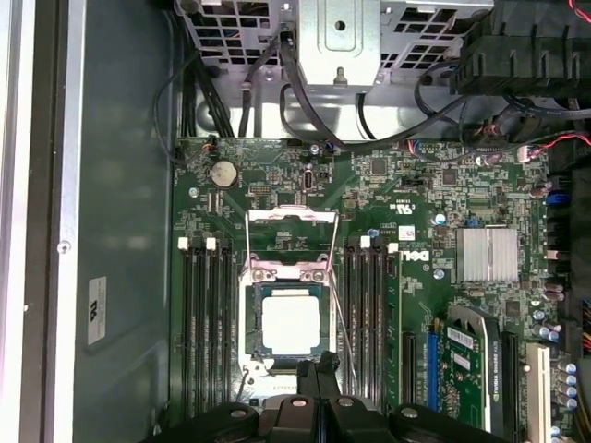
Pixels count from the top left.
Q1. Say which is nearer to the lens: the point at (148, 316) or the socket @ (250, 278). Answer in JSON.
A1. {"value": "point at (148, 316)"}

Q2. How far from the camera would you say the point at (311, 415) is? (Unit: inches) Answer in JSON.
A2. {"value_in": 3.9}

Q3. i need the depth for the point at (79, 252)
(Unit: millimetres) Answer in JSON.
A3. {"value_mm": 139}

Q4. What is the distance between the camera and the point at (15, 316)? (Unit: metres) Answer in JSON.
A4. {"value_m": 0.132}

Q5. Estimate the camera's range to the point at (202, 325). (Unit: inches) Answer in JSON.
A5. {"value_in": 11.1}

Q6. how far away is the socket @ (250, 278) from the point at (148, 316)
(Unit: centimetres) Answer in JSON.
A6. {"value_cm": 7.8}

